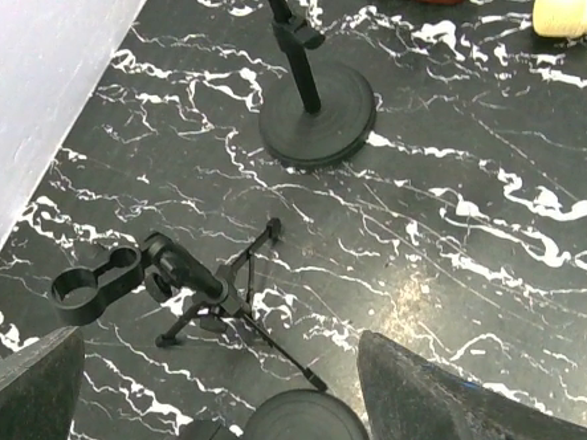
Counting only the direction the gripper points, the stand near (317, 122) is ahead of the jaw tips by thirty-five centimetres.
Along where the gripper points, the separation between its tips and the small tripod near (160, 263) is twelve centimetres.
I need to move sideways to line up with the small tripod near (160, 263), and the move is four centimetres left.
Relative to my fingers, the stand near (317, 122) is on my right.
